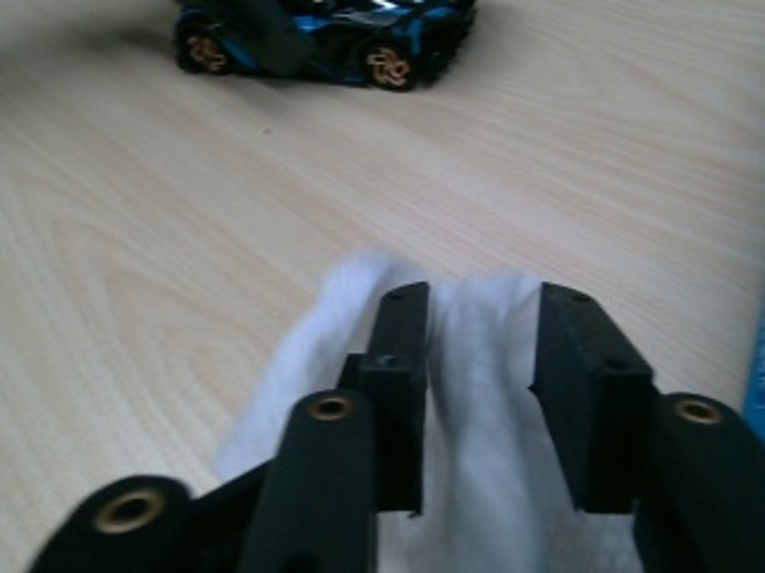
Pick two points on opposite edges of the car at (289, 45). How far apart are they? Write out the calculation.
Actual size ~ 12.8 cm
Edge pixels: (175, 45), (460, 45)
Size in pixels = 460 - 175 = 285 px
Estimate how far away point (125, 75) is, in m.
0.25
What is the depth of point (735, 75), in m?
0.19
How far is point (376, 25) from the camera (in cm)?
19.5
